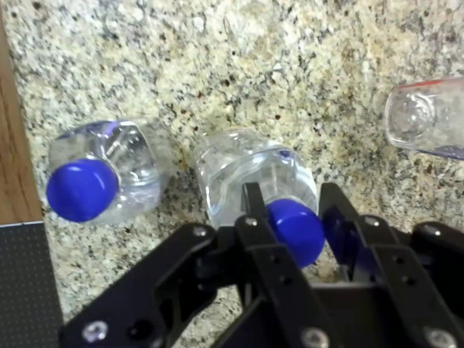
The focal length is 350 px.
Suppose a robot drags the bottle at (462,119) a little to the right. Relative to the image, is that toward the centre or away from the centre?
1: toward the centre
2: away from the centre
2

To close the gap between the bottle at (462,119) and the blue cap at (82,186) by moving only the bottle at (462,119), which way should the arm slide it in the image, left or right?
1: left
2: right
1

